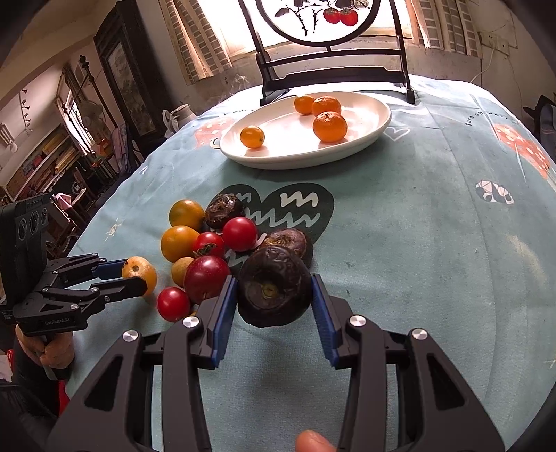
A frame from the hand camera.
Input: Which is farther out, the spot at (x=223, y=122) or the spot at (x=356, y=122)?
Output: the spot at (x=223, y=122)
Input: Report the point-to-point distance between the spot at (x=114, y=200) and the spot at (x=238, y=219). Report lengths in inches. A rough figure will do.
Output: 15 in
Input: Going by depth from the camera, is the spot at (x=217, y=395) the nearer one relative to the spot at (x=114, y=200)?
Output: yep
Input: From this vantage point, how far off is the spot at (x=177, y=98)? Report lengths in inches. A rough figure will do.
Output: 52 in
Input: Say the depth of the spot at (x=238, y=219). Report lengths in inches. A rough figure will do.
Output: 7 in
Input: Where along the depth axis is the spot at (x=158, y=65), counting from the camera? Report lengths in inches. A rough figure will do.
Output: 43 in
